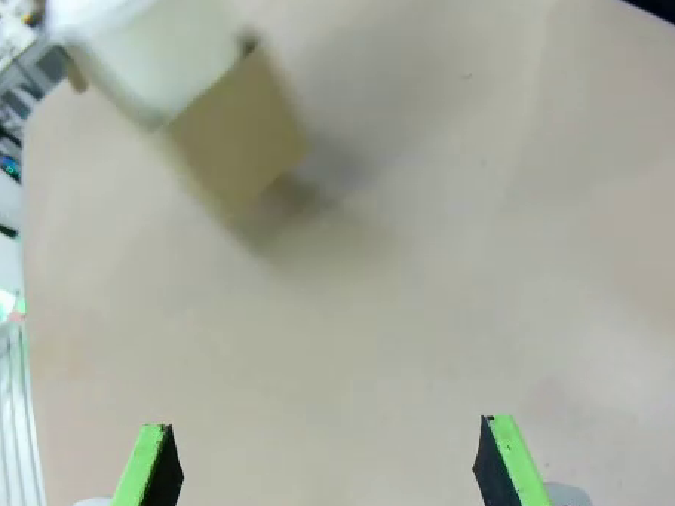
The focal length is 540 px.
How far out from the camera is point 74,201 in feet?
1.819

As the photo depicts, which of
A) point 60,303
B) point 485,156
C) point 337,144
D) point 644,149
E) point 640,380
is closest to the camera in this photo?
point 640,380

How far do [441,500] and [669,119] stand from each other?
272 mm

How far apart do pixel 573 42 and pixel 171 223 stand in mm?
360

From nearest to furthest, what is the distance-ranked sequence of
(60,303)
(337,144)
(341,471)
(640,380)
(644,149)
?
1. (640,380)
2. (341,471)
3. (644,149)
4. (337,144)
5. (60,303)

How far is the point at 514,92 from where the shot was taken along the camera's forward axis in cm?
36.5

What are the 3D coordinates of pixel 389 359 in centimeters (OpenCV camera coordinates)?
(2.9, 5.8, 29.2)

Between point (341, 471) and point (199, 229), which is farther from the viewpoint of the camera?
point (199, 229)

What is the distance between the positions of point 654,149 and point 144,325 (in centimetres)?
37.8

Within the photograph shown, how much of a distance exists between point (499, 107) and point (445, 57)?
0.271ft

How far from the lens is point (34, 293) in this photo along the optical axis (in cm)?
49.1

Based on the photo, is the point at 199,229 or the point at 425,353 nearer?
the point at 425,353

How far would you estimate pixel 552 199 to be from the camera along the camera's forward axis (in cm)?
30.5

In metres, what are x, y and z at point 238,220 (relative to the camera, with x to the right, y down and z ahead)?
(-0.076, -0.026, 0.410)

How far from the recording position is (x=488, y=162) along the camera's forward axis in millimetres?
340

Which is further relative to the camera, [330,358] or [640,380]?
[330,358]

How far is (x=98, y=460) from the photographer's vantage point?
33.6 cm

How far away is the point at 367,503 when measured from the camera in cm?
25.0

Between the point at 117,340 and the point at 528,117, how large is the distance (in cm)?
34.5

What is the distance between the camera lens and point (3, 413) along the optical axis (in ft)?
2.064

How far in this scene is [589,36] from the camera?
36.7cm

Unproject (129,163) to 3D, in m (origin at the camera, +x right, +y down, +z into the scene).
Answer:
(-0.218, -0.097, 0.540)

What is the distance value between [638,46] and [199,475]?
1.396 ft
